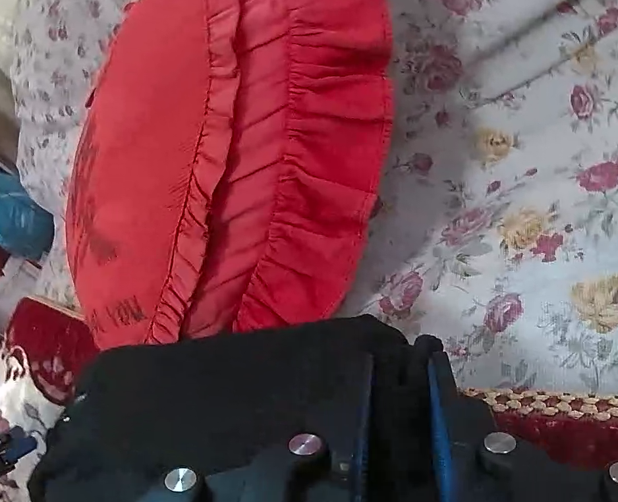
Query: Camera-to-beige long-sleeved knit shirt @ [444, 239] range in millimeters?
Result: no beige long-sleeved knit shirt in this image
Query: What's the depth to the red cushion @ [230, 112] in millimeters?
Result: 179mm
